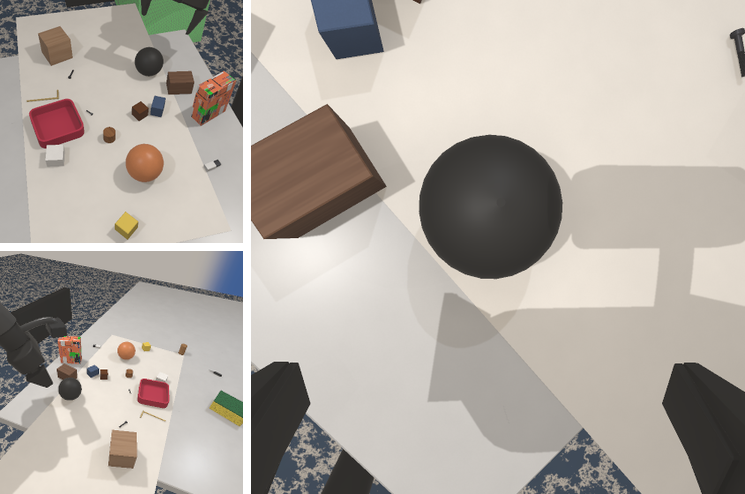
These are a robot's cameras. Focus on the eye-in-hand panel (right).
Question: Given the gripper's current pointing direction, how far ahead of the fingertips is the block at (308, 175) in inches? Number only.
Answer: 3.2

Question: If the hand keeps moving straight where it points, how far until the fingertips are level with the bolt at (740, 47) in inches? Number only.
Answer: 6.7

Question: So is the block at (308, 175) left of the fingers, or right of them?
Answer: left

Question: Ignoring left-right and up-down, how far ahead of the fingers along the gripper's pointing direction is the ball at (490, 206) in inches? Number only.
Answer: 2.3

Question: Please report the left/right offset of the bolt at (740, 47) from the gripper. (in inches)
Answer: 5.9 to the right

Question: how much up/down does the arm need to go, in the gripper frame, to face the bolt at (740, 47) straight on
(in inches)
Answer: 3.5 up

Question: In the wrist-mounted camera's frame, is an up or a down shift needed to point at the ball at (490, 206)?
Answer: up

